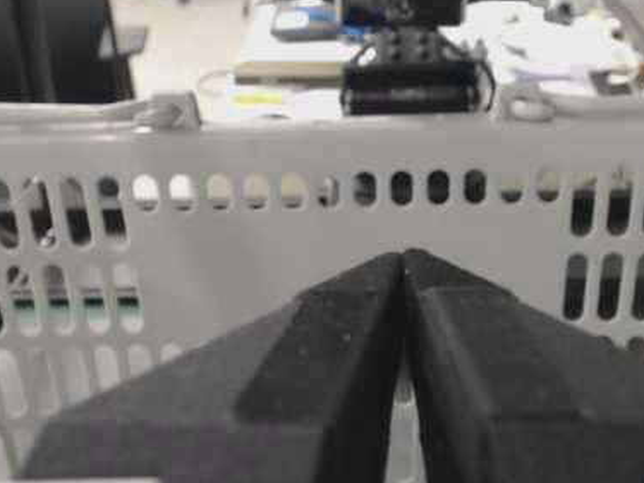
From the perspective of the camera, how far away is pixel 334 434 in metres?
0.092

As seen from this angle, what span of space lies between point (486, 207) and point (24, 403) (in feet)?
0.577

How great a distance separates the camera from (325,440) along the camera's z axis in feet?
0.289

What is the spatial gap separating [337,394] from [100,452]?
0.069ft

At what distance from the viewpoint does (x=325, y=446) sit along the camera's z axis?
8.8 centimetres

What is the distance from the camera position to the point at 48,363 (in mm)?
406

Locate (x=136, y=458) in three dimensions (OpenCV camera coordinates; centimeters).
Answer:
(-1.4, 1.6, 8.3)

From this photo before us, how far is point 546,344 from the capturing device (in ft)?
0.344

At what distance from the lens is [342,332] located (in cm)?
11.3

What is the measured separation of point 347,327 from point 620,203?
0.884ft

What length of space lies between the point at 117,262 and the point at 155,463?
1.070 feet

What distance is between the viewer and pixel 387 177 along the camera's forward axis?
0.387 metres

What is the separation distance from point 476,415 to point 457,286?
4.3cm

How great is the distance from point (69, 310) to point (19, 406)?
0.038 metres

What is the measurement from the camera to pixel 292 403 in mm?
92

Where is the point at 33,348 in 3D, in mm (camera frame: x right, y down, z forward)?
(-104, 38, 409)

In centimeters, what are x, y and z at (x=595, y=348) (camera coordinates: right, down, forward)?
(2.6, 1.0, 10.4)

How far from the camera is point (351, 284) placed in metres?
0.135

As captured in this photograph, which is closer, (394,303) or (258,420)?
(258,420)
